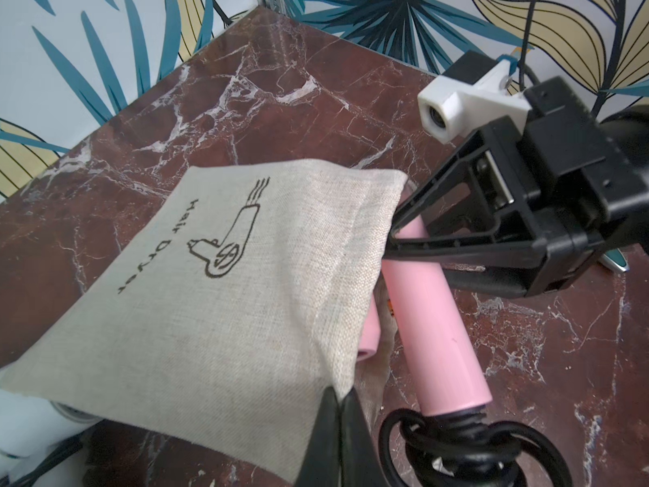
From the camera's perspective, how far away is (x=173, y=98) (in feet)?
1.317

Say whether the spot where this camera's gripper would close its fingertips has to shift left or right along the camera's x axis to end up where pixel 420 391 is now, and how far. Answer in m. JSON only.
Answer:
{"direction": "right", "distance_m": 0.040}

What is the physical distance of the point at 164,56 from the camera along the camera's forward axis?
17.39 inches

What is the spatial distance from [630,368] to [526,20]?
1.208ft

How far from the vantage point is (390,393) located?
0.753 ft

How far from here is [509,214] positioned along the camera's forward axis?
11.2cm

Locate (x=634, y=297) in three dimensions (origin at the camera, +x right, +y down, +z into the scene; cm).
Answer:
(29.4, 4.8, 24.2)

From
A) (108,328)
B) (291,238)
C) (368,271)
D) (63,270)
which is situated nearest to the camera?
(368,271)

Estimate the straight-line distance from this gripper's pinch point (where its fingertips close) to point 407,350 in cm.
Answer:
5.4

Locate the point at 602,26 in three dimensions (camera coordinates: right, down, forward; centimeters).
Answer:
(31.8, -23.3, 29.3)

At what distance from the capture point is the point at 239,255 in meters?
0.160

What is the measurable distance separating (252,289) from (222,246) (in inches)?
1.96

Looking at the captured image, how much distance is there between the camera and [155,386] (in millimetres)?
132

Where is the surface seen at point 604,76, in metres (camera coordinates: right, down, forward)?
(0.352, -0.197, 0.322)

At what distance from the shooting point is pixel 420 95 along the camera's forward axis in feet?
0.616

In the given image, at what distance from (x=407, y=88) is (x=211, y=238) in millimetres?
336

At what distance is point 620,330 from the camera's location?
232 millimetres

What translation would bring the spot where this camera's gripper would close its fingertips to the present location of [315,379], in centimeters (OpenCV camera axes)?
(-0.8, -0.4, 0.3)

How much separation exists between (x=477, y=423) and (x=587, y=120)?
12.5cm

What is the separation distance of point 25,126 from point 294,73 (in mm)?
343

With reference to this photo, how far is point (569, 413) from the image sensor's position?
21.2 cm

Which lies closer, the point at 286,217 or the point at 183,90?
the point at 286,217

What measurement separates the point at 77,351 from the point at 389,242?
0.184 metres

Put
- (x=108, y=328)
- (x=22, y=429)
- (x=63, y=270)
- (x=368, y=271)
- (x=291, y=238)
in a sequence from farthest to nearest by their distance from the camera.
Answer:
(x=63, y=270) → (x=22, y=429) → (x=108, y=328) → (x=291, y=238) → (x=368, y=271)

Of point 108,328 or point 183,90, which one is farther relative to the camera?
point 183,90

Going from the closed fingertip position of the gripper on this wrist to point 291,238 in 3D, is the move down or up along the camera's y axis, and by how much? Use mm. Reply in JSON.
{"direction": "up", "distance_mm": 52}

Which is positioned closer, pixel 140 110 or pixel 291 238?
pixel 291 238
